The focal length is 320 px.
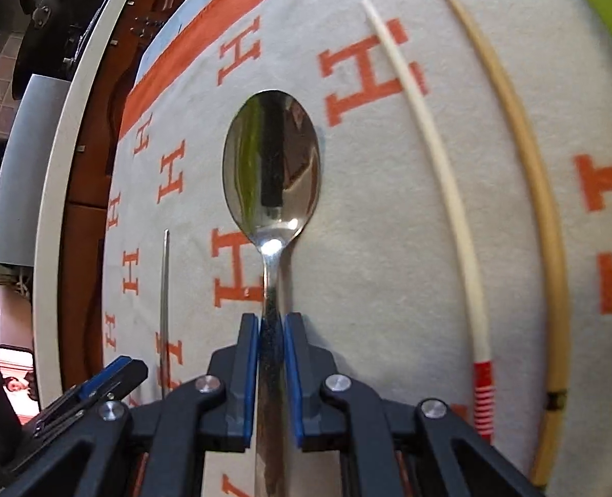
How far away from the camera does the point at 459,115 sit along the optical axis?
8.9 cm

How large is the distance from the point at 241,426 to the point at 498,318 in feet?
0.249

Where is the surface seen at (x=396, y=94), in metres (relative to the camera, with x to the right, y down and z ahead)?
(0.036, -0.057, 0.105)

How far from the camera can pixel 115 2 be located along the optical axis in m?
0.394

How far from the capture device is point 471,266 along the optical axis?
8.5cm

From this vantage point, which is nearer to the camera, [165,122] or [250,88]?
[250,88]

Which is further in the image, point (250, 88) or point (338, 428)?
point (250, 88)

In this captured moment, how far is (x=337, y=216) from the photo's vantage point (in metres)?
0.120

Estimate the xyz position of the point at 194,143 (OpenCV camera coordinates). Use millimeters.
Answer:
(-78, -75, 204)

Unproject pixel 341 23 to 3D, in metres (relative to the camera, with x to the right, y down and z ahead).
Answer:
(0.020, -0.109, 0.124)

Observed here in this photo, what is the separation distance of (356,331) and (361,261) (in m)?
0.025

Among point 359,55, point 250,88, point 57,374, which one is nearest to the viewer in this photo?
point 359,55

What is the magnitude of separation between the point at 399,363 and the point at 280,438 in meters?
0.064

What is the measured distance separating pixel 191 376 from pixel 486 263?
17.6 centimetres

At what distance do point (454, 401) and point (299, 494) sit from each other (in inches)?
3.47

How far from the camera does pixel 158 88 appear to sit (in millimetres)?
282

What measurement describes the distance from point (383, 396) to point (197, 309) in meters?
0.124

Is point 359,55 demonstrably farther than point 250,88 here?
No

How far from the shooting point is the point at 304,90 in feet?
0.449

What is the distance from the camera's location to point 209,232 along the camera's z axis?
17.8 cm

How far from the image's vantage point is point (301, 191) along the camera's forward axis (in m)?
0.125

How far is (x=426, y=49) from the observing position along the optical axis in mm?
96

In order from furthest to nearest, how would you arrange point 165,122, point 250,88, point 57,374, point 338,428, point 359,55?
point 57,374
point 165,122
point 250,88
point 359,55
point 338,428
